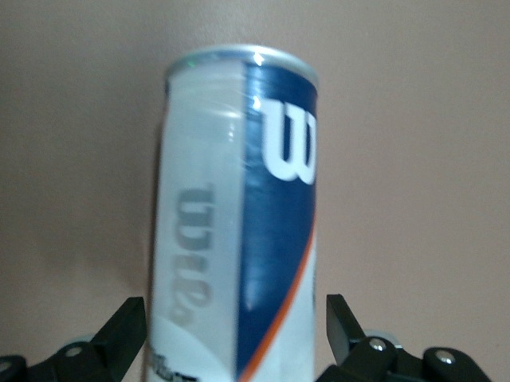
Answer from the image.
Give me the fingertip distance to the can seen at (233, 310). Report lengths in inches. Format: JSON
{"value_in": 2.3}
